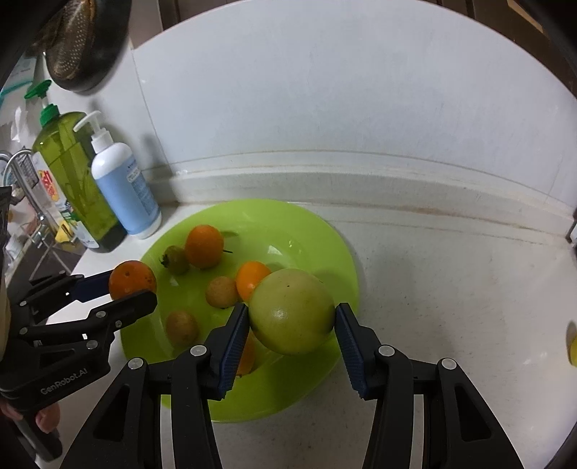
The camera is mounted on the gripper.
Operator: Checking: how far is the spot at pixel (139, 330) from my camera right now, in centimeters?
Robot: Approx. 15.6 cm.
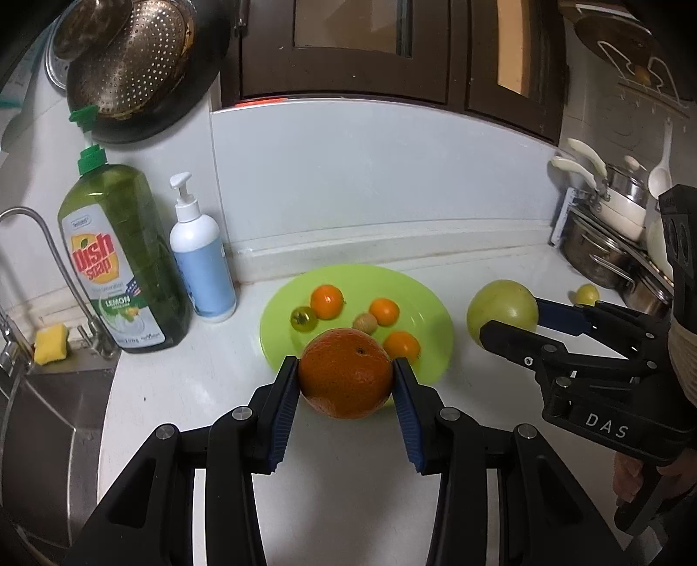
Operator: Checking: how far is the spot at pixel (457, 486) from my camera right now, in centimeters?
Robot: Approx. 4.6 cm.
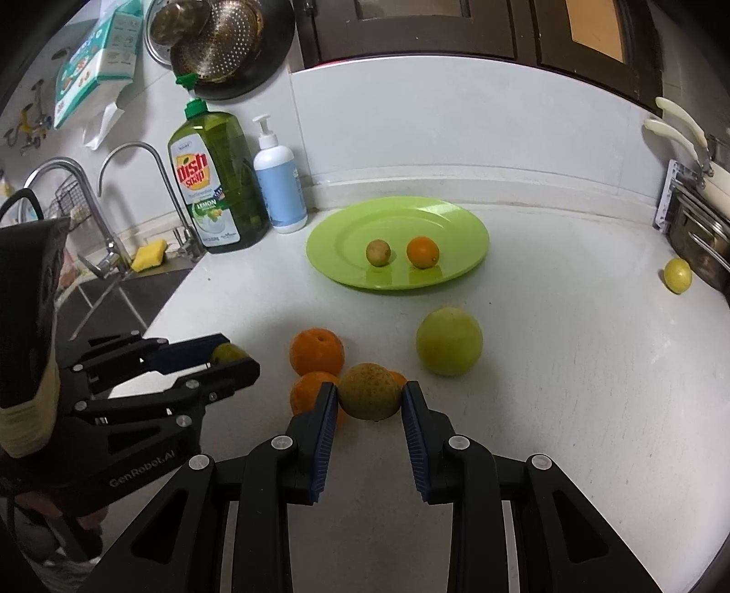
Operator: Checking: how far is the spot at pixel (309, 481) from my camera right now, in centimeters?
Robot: Approx. 6.7 cm.
